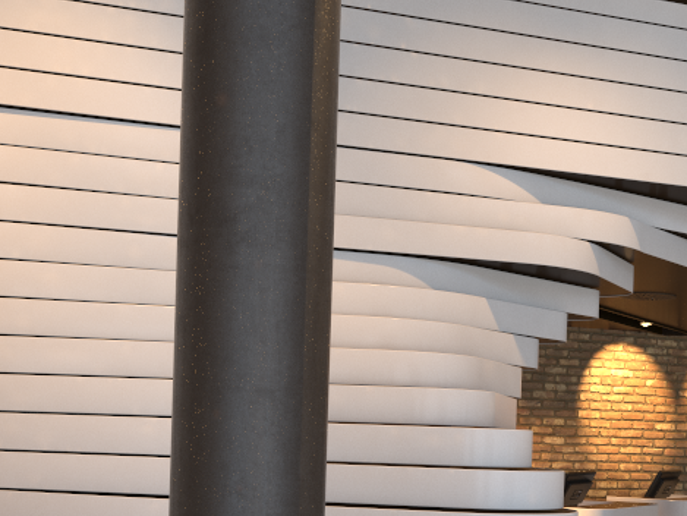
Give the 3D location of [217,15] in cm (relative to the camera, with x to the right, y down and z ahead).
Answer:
(-28, -55, 315)

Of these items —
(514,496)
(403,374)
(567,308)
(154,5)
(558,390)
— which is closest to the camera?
(514,496)

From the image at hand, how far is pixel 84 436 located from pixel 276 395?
3.26 meters

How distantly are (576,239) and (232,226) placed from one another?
438 cm

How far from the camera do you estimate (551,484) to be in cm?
559

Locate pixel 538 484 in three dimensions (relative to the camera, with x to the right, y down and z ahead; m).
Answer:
(0.85, 0.98, 5.53)

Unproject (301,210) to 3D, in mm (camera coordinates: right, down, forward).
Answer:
(-96, -107, 3102)

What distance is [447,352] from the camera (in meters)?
6.60

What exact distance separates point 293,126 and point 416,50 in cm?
407

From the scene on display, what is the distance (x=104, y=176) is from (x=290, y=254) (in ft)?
12.0

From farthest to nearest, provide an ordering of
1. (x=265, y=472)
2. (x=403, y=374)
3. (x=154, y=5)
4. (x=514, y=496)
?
(x=154, y=5) → (x=403, y=374) → (x=514, y=496) → (x=265, y=472)

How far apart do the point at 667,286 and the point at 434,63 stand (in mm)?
3007

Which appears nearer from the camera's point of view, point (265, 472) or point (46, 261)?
point (265, 472)

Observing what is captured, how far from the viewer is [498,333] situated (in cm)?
699

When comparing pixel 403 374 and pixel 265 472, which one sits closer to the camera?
pixel 265 472

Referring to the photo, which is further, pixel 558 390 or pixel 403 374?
pixel 558 390

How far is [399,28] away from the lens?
7.06 m

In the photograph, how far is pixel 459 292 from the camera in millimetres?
7032

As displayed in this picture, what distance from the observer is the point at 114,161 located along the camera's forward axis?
6.58 m

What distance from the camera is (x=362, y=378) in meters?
6.14

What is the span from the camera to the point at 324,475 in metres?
3.13

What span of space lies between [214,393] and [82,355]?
3351mm

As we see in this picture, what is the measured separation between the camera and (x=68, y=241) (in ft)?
21.2
